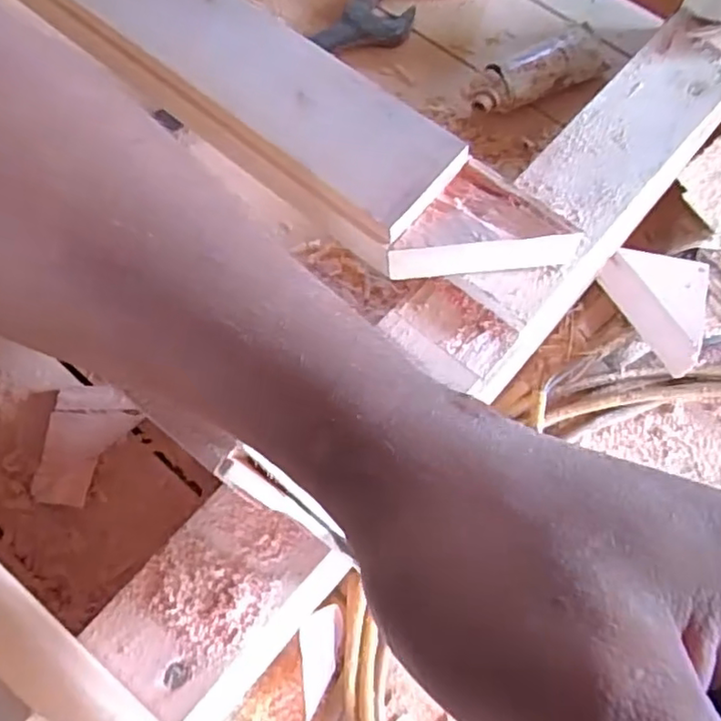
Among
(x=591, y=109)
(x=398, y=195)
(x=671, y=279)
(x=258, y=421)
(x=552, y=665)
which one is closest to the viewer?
(x=552, y=665)

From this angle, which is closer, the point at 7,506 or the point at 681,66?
the point at 7,506

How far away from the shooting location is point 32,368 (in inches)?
13.37

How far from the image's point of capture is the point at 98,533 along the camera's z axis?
1.015 feet

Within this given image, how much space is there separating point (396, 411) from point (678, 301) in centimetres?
30.7

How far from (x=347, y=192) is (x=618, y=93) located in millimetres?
180

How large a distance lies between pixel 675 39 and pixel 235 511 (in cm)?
36.0

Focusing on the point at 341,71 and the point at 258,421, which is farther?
the point at 341,71

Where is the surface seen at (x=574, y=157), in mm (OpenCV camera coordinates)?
(115, -108, 338)

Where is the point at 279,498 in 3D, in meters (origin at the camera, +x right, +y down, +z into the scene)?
(-0.030, 0.051, 0.234)

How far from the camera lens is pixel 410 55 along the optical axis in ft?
1.385

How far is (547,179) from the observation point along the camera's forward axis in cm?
33.1

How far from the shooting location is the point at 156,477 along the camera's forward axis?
1.046 feet

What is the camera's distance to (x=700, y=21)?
37.1 cm

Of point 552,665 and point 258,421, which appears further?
point 258,421

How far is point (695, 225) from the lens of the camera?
1.436ft

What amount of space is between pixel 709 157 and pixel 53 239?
40.7 centimetres

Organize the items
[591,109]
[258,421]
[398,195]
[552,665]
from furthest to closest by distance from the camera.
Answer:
[591,109] → [398,195] → [258,421] → [552,665]

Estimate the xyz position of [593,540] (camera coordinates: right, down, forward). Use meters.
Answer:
(0.041, 0.032, 0.111)

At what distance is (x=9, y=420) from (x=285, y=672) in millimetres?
211

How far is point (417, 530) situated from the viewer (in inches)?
4.87

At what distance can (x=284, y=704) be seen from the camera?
37.0 cm

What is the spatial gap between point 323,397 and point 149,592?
16.5 cm
